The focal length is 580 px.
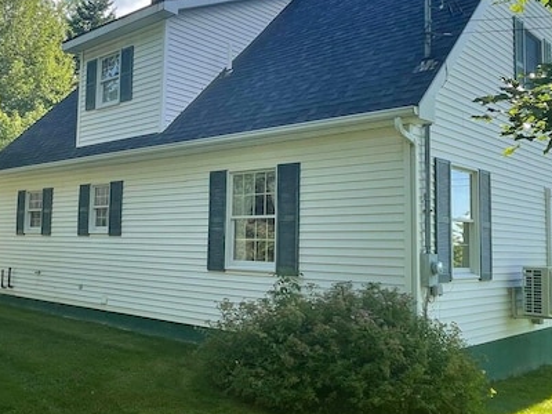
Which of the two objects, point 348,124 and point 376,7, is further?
point 376,7

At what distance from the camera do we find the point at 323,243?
801cm

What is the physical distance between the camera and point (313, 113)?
801 centimetres

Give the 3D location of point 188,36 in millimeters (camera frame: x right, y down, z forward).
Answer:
(-1680, -3268, 10988)

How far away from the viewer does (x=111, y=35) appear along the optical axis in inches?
454

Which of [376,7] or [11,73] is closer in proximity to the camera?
[376,7]

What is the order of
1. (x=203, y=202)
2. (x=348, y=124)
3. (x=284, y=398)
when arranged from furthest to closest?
1. (x=203, y=202)
2. (x=348, y=124)
3. (x=284, y=398)

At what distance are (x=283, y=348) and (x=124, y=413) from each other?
1.73 metres

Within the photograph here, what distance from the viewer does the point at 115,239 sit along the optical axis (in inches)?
437

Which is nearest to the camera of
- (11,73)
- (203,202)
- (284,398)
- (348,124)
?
(284,398)

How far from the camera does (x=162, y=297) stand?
33.4 feet

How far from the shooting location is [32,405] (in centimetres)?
573

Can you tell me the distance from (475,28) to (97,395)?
700 centimetres

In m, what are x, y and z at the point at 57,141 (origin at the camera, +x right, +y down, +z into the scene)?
(-5.23, -1.57, 13.50)

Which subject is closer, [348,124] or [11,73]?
[348,124]

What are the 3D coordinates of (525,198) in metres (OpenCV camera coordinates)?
(4.02, -0.16, 9.95)

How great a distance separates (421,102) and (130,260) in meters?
6.26

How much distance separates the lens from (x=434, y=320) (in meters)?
7.35

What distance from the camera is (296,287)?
24.9 ft

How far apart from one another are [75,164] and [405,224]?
742 centimetres

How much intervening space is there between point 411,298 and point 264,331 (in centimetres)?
173

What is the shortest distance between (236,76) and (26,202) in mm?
6351

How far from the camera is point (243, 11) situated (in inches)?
471
